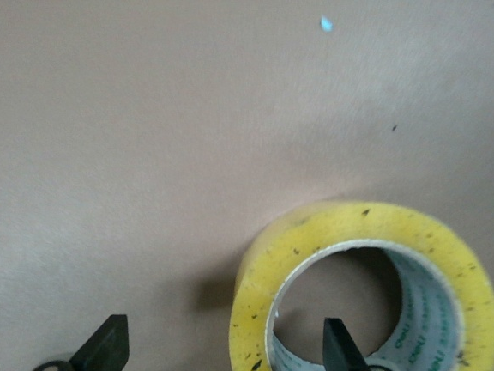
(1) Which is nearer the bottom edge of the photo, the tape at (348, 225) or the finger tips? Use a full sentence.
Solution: The finger tips are closer to the bottom edge than the tape at (348, 225).
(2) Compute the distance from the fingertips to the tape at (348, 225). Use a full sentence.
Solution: The Euclidean distance from the gripper fingertips to the tape at (348, 225) is 0.082 metres.
